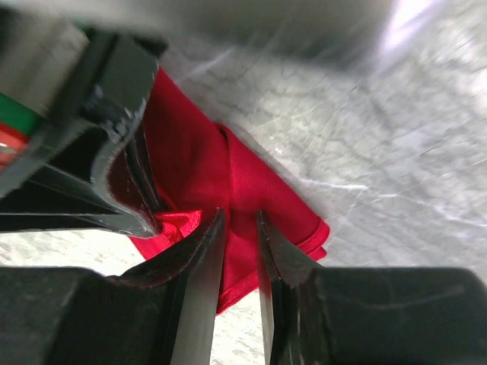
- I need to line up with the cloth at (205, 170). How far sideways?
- 0.6 in to the left.
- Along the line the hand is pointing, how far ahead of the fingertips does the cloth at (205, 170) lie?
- 0.7 in.
